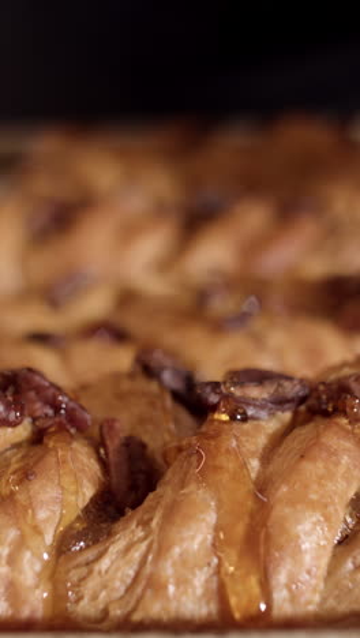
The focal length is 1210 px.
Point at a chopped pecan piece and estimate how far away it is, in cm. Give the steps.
Pixel: (255, 391)
Opposite edges: (197, 390), (308, 391)
Apparent span = √((308 − 197)² + (391 − 390)²) = 111 px
Actual span ≈ 1.7 cm
Distance from the camera = focal length × actual span ÷ apparent span = 1210 × 1.7 ÷ 111 = 18.5 cm
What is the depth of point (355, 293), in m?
0.222
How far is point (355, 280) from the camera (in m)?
0.227
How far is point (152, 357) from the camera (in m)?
0.206
